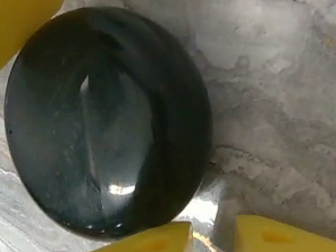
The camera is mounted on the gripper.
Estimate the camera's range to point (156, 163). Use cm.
The camera is 8.2 cm from point (156, 163).
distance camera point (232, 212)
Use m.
I'd say 0.098 m.
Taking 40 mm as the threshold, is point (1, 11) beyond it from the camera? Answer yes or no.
Yes
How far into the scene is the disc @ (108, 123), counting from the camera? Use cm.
8.3 cm from the camera.
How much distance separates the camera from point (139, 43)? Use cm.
Approximately 8.2 cm.
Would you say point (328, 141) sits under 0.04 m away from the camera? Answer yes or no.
No
